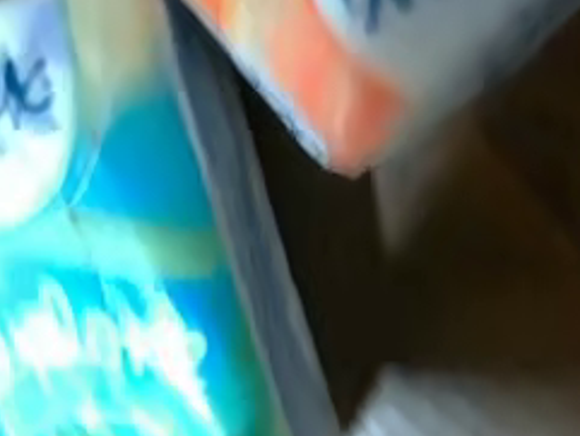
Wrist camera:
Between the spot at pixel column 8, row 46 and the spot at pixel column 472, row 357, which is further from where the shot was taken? the spot at pixel column 472, row 357
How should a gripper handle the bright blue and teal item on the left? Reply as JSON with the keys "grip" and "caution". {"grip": "close slowly and gently on an edge", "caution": "avoid squeezing hard, as it may be a soft packet"}
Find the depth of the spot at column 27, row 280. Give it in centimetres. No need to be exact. 9 centimeters
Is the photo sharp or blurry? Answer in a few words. It is blurry.
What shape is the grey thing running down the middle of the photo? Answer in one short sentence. It is a long, narrow strip that runs at a slant.
